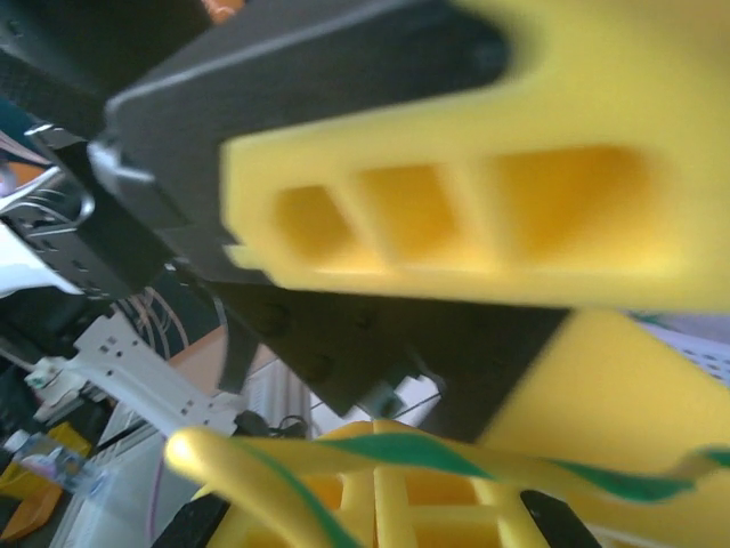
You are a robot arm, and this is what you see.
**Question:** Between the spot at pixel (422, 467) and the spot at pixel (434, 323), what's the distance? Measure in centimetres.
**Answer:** around 4.2 cm

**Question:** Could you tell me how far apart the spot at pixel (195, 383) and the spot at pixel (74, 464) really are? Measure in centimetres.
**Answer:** around 28.1 cm

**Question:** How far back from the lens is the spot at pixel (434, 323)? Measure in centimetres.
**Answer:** around 10.7 cm

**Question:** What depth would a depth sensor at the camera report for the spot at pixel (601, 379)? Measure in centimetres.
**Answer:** around 9.3 cm

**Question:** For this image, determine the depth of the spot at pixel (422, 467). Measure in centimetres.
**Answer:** around 7.1 cm

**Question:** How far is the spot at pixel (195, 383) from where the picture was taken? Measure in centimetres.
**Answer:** around 87.1 cm

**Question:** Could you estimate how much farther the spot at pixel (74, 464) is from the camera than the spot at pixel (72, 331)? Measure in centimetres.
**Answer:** around 45.9 cm

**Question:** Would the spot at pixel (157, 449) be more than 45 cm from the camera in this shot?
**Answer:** yes

